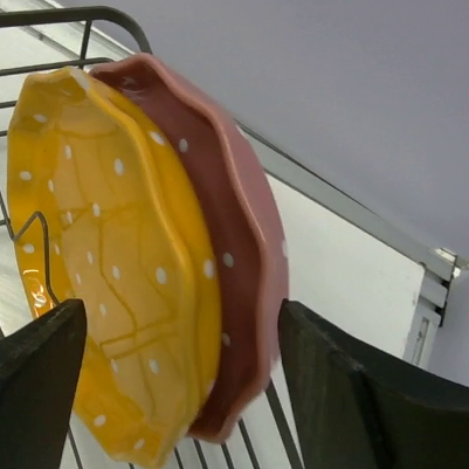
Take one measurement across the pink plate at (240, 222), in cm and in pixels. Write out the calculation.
Physical size ≈ 13.9 cm
Edges: (162, 62), (254, 396)
Apparent size = sqrt((254 - 162)^2 + (396 - 62)^2) = 346 px
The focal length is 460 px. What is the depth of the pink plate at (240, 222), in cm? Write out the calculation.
Depth = focal length * physical size / apparent size = 460 * 13.9 / 346 = 18.5 cm
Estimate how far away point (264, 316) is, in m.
0.17
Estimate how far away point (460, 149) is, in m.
0.34
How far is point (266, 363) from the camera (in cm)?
17.6
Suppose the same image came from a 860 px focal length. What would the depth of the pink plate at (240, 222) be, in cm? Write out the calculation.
Depth = focal length * physical size / apparent size = 860 * 13.9 / 346 = 34.5 cm
